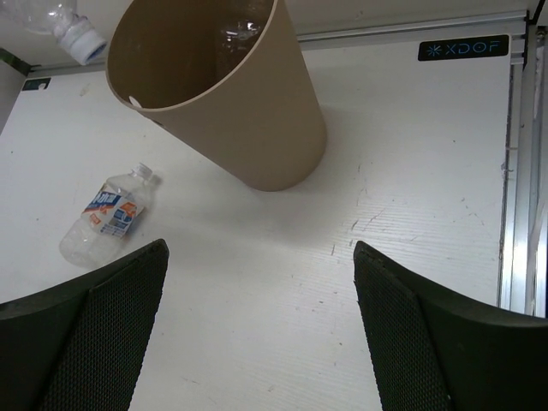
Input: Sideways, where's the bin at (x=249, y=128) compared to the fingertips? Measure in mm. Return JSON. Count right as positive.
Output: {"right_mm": -20}
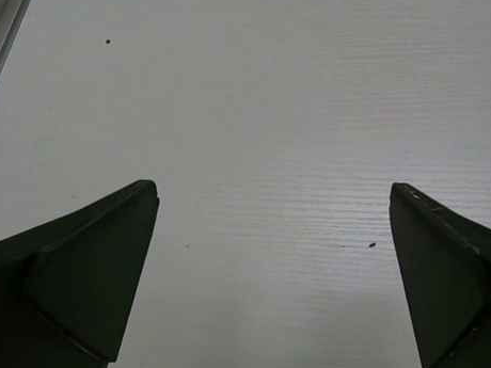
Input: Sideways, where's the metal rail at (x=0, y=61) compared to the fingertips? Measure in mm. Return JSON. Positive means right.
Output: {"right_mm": -226}
